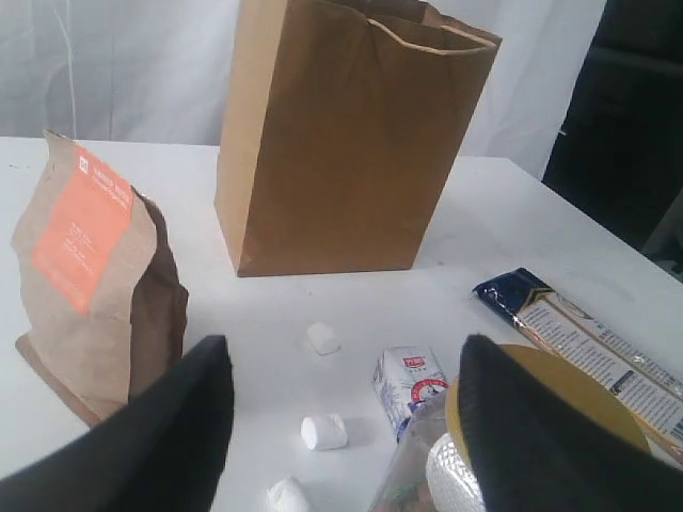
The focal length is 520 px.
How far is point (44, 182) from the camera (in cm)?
35.1
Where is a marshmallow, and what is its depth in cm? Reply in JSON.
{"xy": [323, 432], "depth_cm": 38.8}
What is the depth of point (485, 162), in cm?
102.9
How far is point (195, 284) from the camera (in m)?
0.513
